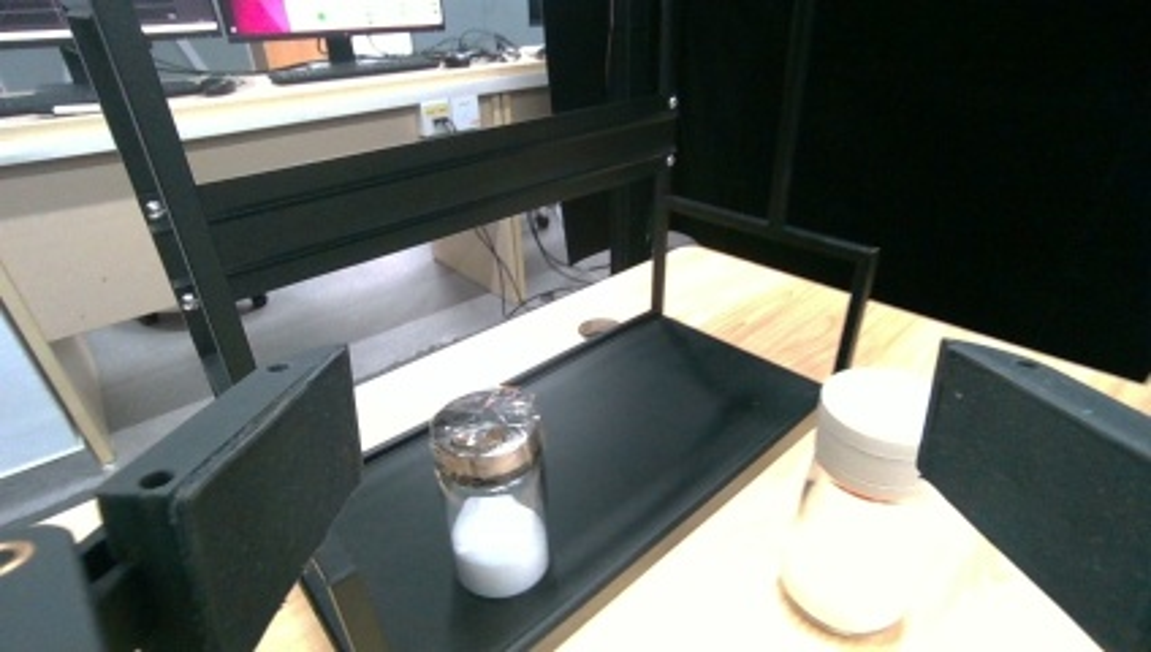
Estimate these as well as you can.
Would the plastic-wrapped metal cap located at (x=484, y=427) be too wide for fingers opened to 3.4 in?
=> No
In the camera view, which way is the plastic-wrapped metal cap located at (x=484, y=427) from the broad white lid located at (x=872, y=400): left or right?
=> left
